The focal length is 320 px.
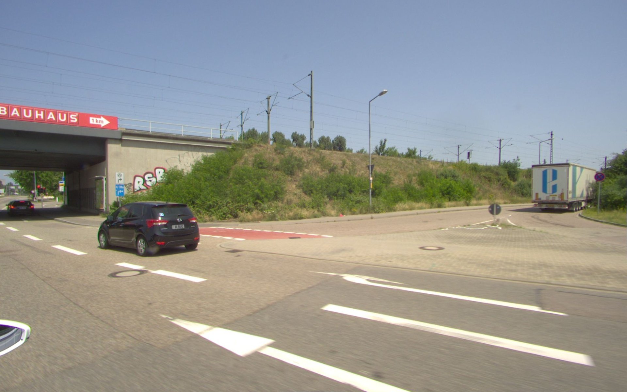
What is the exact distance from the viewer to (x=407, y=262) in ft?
27.0

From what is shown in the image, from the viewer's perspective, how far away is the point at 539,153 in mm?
45834

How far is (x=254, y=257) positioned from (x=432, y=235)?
28.0ft

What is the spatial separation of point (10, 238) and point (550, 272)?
1937 centimetres

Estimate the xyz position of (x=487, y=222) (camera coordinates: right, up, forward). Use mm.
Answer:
(10620, -1224, 19576)

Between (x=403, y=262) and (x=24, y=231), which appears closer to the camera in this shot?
(x=403, y=262)

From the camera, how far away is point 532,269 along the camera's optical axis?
7.29m

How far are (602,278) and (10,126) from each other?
3188 centimetres

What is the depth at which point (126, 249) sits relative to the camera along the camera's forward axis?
36.0 ft

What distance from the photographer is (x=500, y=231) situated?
15.0 metres

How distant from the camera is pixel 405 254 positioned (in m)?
9.55

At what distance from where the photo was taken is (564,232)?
590 inches

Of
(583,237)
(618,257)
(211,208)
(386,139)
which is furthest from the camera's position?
(386,139)

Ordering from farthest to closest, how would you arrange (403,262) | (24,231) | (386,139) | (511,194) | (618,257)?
(386,139), (511,194), (24,231), (618,257), (403,262)

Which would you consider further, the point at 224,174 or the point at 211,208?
the point at 224,174

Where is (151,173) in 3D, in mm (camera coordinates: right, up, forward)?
(-13966, 2376, 27614)

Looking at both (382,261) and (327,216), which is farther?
(327,216)

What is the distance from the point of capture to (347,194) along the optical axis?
2700cm

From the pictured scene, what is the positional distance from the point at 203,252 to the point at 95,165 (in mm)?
26788

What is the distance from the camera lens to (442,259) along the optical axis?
28.5ft

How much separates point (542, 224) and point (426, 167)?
27.9m

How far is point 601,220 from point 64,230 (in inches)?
1243

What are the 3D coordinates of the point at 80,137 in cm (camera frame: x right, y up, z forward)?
(-1911, 509, 2628)
